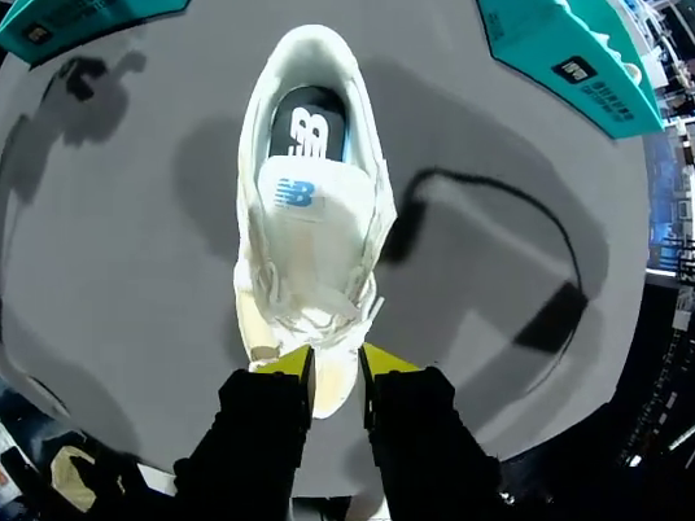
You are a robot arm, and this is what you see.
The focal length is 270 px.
Report the depth value at the tongue located at x=298, y=187. Reply in plain English. Approximately 14.4 centimetres.
What's the camera depth reading for point x=291, y=38? Reply in plain English. Estimated at 11.9 centimetres.
What's the range from the camera to point x=467, y=250? Reply in plain English. Roughly 26.9 centimetres.
Say the depth of point x=306, y=447. Reply in plain English. Approximately 26.2 centimetres.
How far back from the lens is point x=412, y=347? Reply in plain English. 26.9 centimetres.
I want to know how far point x=516, y=318 is from the camera. Reply in plain English. Point x=516, y=318 sits about 29.2 centimetres away.
How far is point x=497, y=60 from me, looking through this camera? Reply in plain English. 25.3 centimetres.
distance from camera to point x=499, y=52? Reply in plain English. Depth: 23.7 centimetres.
